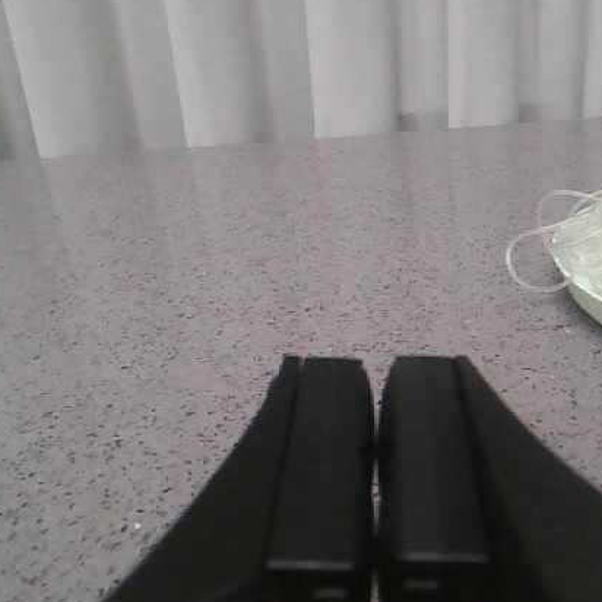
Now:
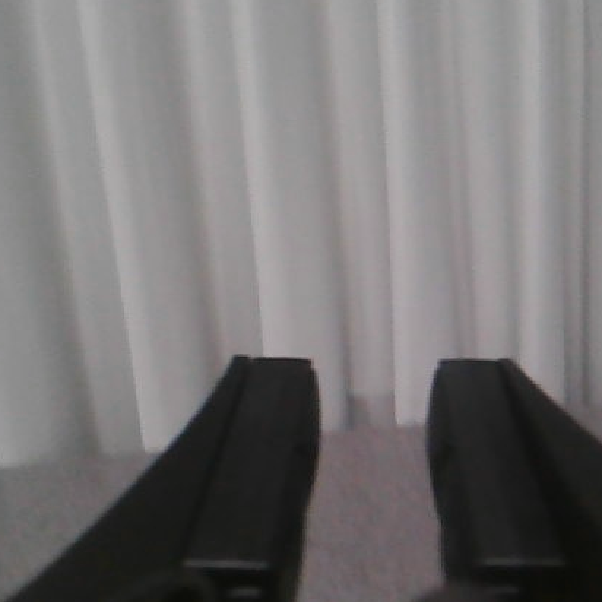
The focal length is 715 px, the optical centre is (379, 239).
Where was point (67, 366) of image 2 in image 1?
[108, 61]
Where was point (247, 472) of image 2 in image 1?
on the gripper
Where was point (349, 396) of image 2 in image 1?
[399, 113]
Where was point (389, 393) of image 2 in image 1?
[442, 108]
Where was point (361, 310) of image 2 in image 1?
[414, 4]
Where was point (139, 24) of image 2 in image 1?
out of view
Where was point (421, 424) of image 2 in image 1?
[475, 128]
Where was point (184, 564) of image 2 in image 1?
on the gripper
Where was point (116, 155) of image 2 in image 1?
out of view
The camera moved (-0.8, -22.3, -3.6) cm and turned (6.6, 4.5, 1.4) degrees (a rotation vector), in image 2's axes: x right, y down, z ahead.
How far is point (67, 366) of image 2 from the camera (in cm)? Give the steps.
Match in image 1: (108, 61)
Lens distortion: small
Corrected for the turn = (108, 61) rotated by (-6.6, -4.5, -1.4) degrees = (45, 149)
Parallax in y = 149 - 366 = -217 px
Pixels from centre = 149 - 239 = -90 px
Depth = (focal length · move down - pixels from centre · move ahead) / parallax = (715 · (-22.3) - (-90) · (-3.6)) / (-217) = (-15944.5 - 324) / (-217) = -16268.5 / (-217) = 75.0 cm
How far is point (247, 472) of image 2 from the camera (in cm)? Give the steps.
Match in image 1: it moves with the camera, so can't triangulate
Depth ≈ 8.3 cm
